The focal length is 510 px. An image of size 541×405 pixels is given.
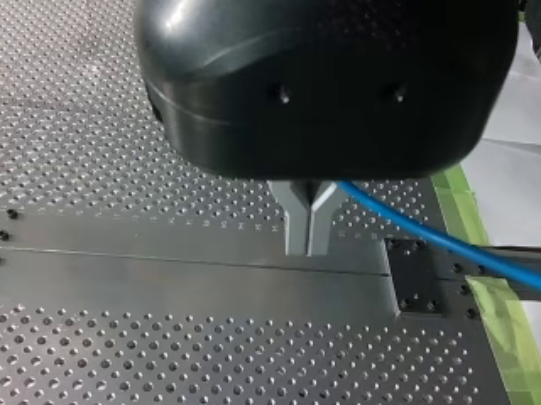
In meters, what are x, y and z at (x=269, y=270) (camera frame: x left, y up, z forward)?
(0.001, -0.075, 0.556)

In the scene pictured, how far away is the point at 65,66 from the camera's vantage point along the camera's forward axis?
0.743m

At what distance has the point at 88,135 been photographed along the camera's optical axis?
25.81 inches

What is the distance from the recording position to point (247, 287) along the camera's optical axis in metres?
0.538

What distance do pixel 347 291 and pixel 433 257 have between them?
124 mm

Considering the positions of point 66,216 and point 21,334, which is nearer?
point 21,334

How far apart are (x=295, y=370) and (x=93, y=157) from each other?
354 millimetres

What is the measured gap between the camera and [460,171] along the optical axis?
71.3cm

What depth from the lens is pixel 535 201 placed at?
2.284 ft

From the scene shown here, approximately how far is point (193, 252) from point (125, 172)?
144mm

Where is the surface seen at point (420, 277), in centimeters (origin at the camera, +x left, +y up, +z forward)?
(-16.8, -8.5, 57.5)

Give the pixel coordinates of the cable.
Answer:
(479,260)

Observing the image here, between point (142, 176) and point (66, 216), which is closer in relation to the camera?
point (66, 216)

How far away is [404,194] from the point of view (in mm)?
667

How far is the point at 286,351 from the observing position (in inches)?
19.44

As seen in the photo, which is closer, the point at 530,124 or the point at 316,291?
the point at 316,291

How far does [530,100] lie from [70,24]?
2.527 ft

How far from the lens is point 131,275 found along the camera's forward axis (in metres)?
0.527
